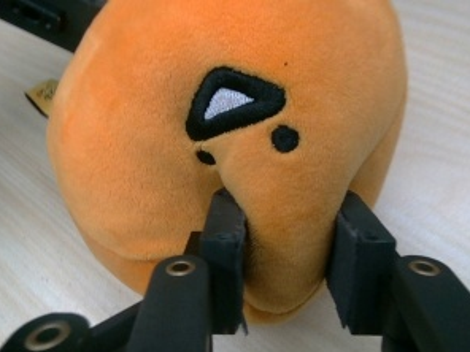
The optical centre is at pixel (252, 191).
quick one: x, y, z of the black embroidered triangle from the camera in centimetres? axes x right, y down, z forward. (0.2, -2.0, 7.5)
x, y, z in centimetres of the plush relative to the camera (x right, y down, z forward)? (-0.4, -2.1, 7.5)
